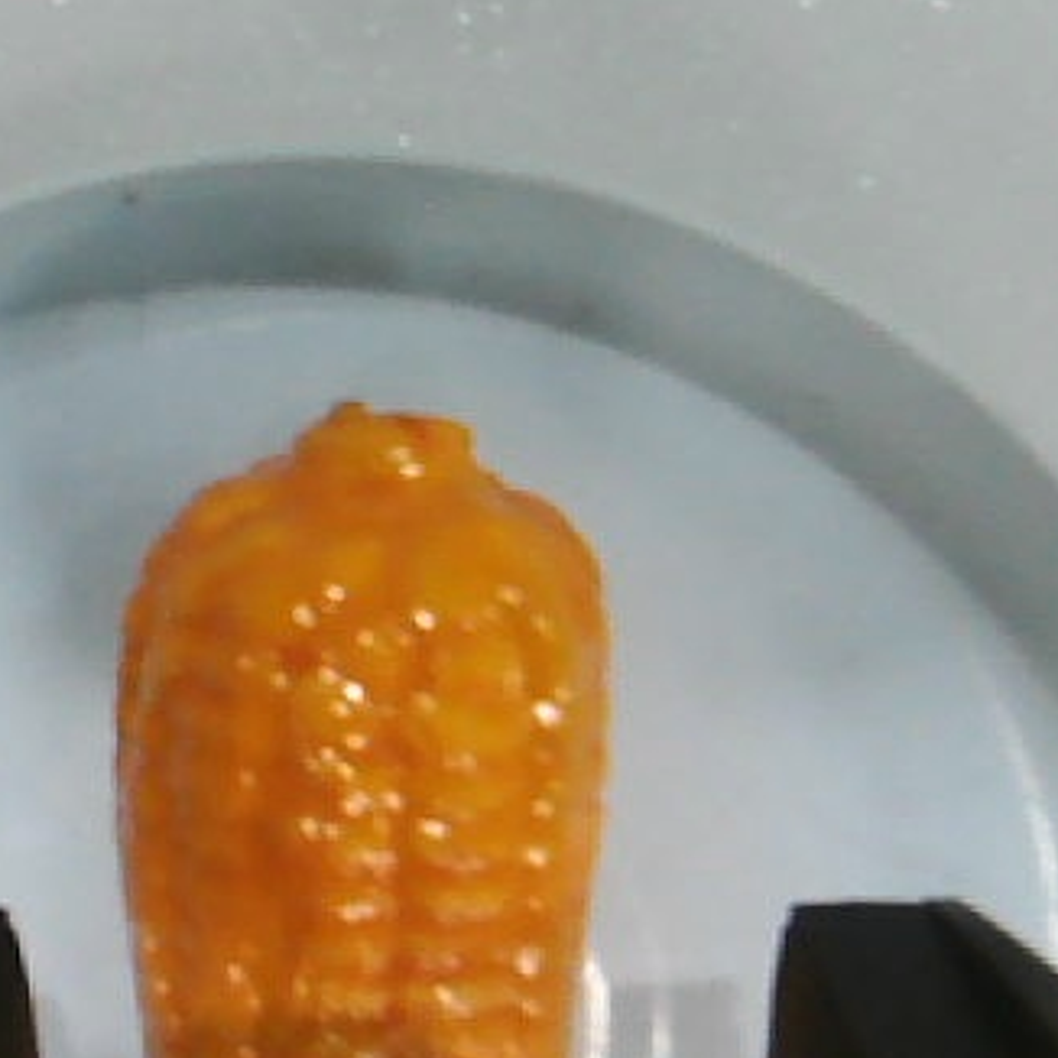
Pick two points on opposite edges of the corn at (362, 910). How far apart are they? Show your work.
Real size ≈ 3.9 cm
Endpoints: (131, 910), (585, 910)
Size in pixels = 585 - 131 = 454 px
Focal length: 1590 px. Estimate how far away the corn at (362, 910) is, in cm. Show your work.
Depth = focal length * real size / size in pixels = 1590 * 3.9 / 454 = 13.7 cm
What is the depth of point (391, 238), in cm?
16.1
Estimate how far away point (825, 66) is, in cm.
15.7
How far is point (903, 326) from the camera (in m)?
0.16
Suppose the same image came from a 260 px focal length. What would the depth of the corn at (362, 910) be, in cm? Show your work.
Depth = focal length * real size / size in pixels = 260 * 3.9 / 454 = 2.2 cm
